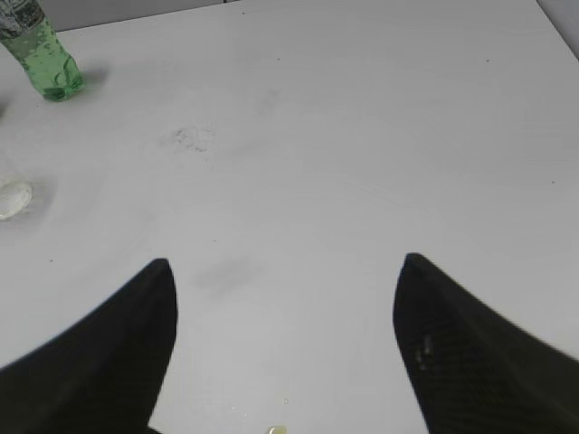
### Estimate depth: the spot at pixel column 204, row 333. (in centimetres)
35.1cm.

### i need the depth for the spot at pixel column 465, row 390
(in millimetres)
85mm.

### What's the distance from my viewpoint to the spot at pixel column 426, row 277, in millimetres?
106mm.

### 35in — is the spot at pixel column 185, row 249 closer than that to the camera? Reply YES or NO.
YES.

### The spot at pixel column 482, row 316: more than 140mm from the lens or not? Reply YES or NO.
NO.

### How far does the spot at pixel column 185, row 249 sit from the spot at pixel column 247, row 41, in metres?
0.317m.

